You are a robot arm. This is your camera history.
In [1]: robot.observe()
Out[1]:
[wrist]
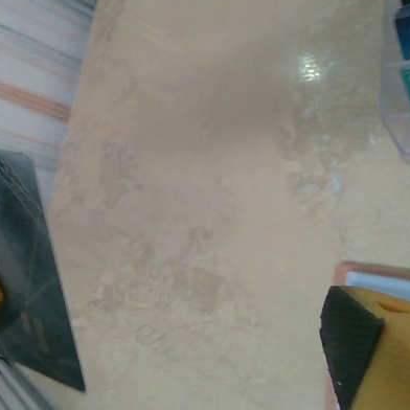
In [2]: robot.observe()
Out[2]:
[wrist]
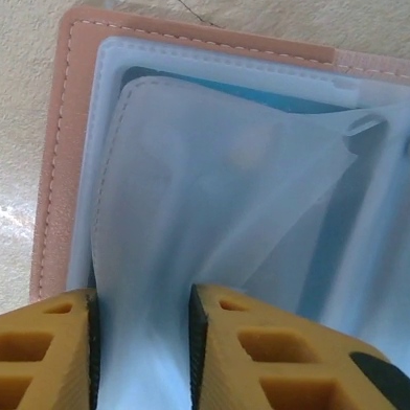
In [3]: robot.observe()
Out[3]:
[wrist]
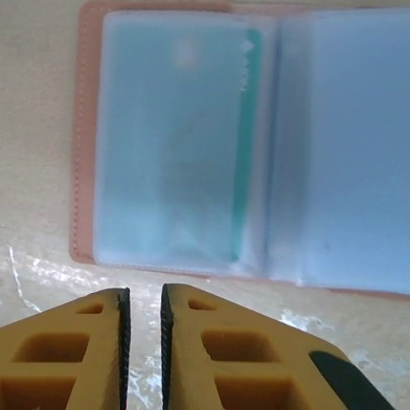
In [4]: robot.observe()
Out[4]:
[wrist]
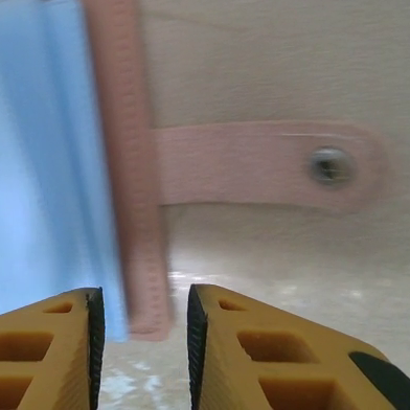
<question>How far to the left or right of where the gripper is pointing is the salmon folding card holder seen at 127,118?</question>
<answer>left 0.6cm</answer>
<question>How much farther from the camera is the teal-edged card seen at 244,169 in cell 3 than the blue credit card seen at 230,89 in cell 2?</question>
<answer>6.7cm</answer>
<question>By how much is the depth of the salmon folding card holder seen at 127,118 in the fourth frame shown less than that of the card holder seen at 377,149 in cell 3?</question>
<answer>2.6cm</answer>
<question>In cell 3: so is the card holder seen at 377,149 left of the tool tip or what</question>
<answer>no</answer>
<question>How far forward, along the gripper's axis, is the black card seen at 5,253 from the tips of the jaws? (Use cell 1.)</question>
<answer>3.3cm</answer>
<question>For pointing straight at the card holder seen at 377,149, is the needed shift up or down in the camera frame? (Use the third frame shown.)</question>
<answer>up</answer>
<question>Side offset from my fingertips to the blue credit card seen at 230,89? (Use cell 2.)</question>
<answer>right 1.7cm</answer>
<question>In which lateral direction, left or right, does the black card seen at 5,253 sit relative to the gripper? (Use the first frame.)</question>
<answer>left</answer>
